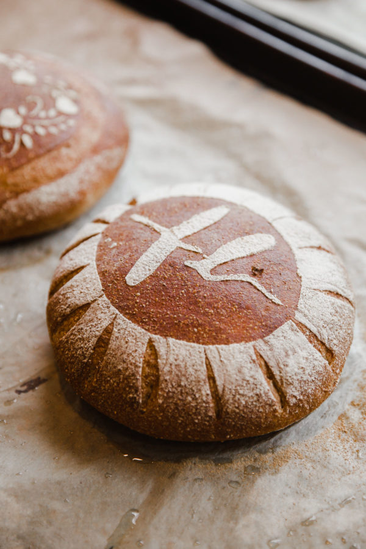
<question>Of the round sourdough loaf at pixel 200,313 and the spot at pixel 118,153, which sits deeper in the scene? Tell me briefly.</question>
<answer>The spot at pixel 118,153 is the more distant one.</answer>
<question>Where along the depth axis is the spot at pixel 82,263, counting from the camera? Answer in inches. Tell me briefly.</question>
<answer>Estimated at 18.5 inches.</answer>
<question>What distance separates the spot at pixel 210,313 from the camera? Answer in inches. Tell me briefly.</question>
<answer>Around 16.6 inches.</answer>
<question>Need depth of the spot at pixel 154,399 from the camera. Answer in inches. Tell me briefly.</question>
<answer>Depth: 16.4 inches.</answer>
